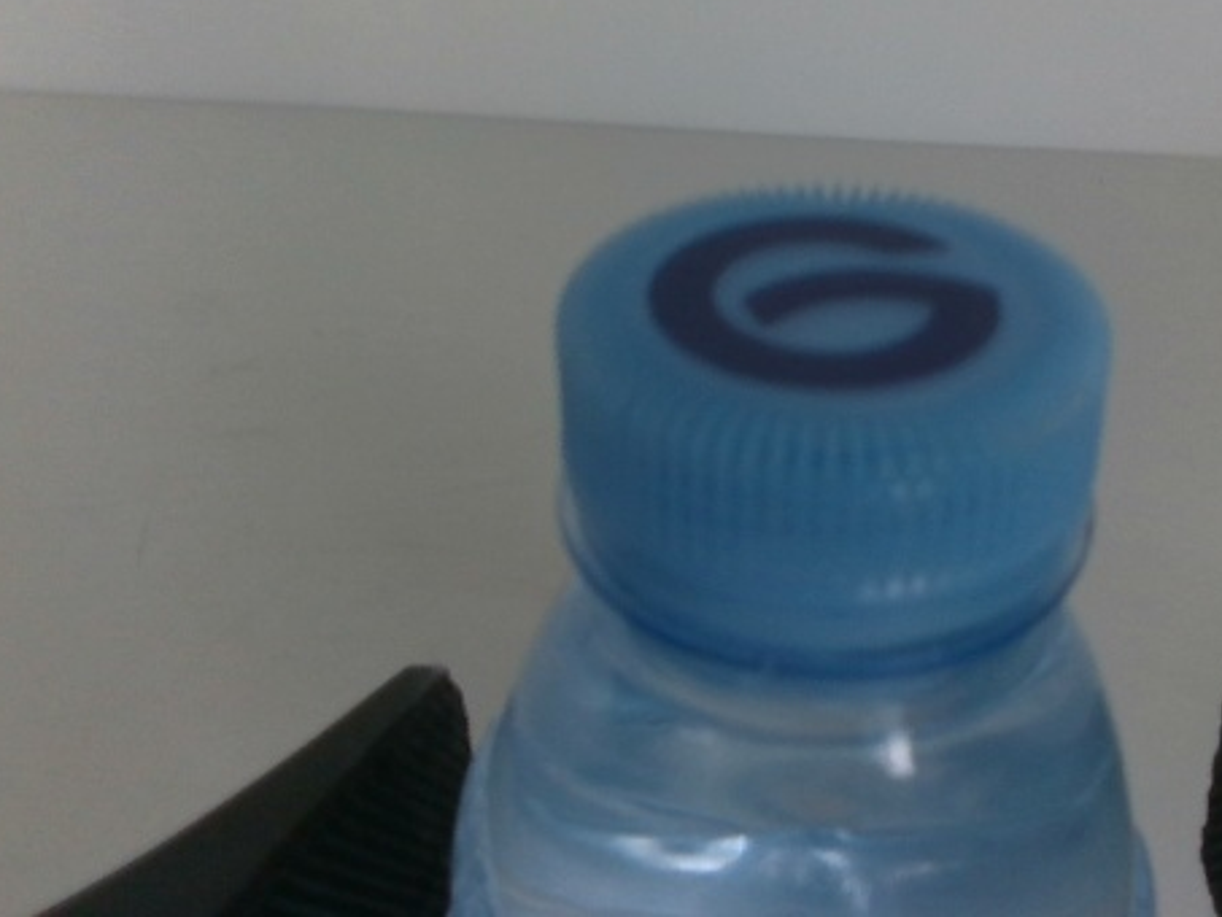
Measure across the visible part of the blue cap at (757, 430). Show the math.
True span ≈ 14.4 cm
Opposite edges: (565, 430), (1099, 430)
Span in the image = 1099 − 565 = 534 px
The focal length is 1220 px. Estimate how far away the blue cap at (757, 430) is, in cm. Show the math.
Distance = focal length × true span / span in the image = 1220 × 14.4 / 534 = 32.9 cm
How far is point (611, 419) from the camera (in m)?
0.324
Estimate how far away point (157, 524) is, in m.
0.285
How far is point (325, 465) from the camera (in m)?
0.305
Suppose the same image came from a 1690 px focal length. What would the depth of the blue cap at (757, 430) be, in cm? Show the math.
Distance = focal length × true span / span in the image = 1690 × 14.4 / 534 = 45.6 cm
